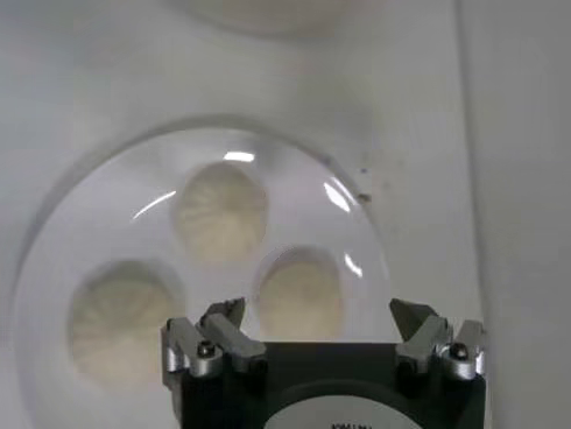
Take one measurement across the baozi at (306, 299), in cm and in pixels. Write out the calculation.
Actual size ≈ 8.4 cm
Edges: (258, 299), (342, 299)
Apparent size = 342 - 258 = 84 px
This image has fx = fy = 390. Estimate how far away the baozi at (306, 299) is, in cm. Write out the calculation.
Depth = focal length · actual size / apparent size = 390 · 8.4 / 84 = 39.0 cm
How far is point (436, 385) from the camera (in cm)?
14.9
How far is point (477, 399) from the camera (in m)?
0.144
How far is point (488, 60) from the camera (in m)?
0.484
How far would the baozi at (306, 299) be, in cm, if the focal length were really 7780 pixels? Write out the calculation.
Depth = focal length · actual size / apparent size = 7780 · 8.4 / 84 = 778.0 cm
